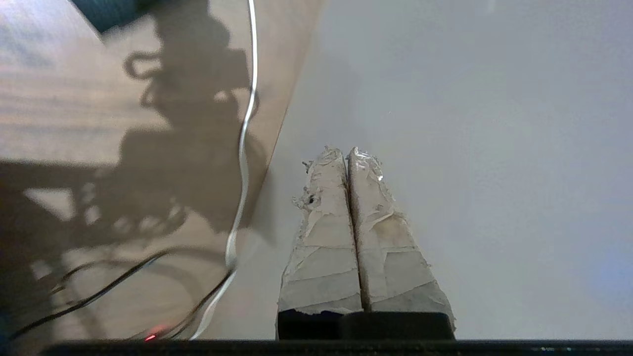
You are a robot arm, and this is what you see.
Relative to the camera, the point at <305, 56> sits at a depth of 0.608 meters.
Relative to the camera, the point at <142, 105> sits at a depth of 0.503 meters.
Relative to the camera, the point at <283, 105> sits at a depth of 0.639 meters.
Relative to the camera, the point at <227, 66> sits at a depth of 0.542 meters.
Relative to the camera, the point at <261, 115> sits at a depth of 0.625 meters.
